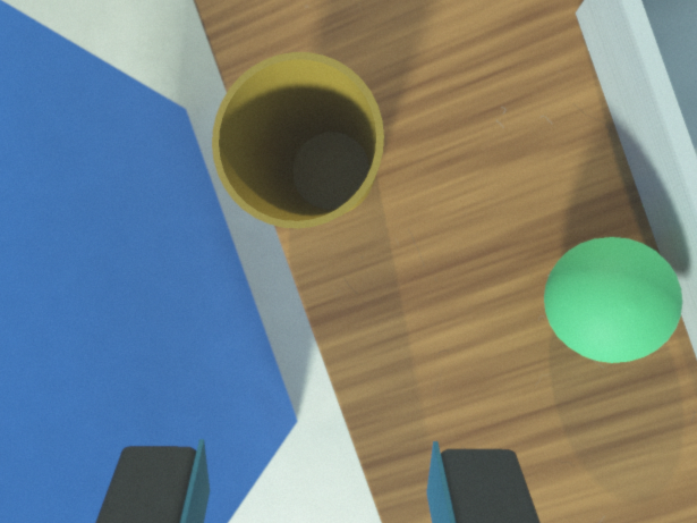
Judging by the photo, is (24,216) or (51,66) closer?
(24,216)

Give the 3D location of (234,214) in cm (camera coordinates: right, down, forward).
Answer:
(-19.7, -8.0, 106.8)

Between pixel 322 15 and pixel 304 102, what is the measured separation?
0.084 meters

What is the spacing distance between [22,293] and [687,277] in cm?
43.9

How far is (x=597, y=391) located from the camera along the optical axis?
34.7cm

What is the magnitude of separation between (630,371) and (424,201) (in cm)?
14.3

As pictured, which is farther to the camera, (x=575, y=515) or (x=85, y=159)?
(x=85, y=159)

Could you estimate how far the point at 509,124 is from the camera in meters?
0.349

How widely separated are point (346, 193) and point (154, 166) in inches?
21.56

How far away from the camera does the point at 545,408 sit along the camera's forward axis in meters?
0.350

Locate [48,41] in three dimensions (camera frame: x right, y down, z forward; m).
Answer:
(-0.320, -0.235, 0.653)

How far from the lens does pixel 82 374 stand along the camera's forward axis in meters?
0.502

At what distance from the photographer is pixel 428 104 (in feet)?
1.158

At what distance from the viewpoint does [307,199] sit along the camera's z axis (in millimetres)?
358

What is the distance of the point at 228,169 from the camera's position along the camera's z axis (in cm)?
26.2

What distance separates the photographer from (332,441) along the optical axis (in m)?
1.059
